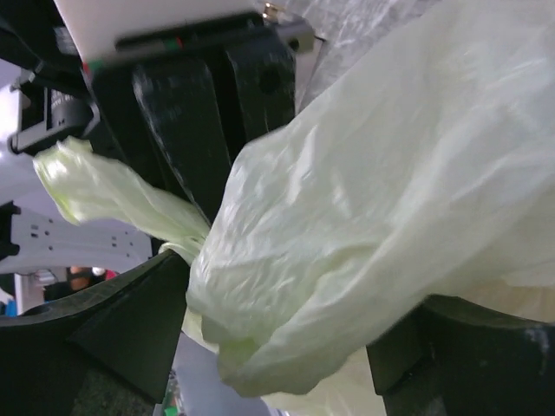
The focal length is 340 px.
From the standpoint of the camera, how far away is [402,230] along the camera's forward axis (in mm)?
80

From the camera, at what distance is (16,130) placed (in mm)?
209

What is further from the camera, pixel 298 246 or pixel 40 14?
pixel 40 14

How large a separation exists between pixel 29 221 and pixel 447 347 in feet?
1.475

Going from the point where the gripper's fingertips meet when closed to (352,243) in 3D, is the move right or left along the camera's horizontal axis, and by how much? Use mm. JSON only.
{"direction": "right", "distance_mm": 22}

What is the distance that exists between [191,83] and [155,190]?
47mm

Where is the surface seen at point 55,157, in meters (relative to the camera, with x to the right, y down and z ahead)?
(-0.087, -0.019, 0.128)

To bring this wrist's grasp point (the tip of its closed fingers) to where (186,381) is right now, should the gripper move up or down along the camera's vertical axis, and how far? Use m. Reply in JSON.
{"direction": "down", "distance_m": 0.404}

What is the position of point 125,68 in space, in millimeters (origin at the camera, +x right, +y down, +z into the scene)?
(-45, -39, 95)

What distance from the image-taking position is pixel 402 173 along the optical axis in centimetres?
8.5

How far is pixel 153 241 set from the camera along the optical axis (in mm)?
534

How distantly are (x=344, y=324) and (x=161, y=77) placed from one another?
8.1cm

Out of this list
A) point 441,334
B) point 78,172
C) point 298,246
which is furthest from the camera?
point 78,172

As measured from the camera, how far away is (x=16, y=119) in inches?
8.33

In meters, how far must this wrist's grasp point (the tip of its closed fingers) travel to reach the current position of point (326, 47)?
0.298

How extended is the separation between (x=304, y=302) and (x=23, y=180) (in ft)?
0.782

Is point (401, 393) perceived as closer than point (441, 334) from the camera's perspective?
No

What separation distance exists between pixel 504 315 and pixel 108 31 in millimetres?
127

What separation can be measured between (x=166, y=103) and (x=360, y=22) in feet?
0.978

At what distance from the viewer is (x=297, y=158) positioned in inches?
3.71

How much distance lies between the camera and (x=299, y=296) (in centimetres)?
8.8

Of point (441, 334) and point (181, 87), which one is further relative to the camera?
point (181, 87)

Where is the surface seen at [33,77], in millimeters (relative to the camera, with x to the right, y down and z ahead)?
(-128, -66, 172)

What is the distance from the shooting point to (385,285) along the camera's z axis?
0.268 ft

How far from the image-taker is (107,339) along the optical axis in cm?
7.9

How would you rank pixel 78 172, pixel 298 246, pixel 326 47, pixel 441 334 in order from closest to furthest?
pixel 441 334, pixel 298 246, pixel 78 172, pixel 326 47

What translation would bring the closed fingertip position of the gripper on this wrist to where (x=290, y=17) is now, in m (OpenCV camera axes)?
(0.013, -0.258, 0.281)
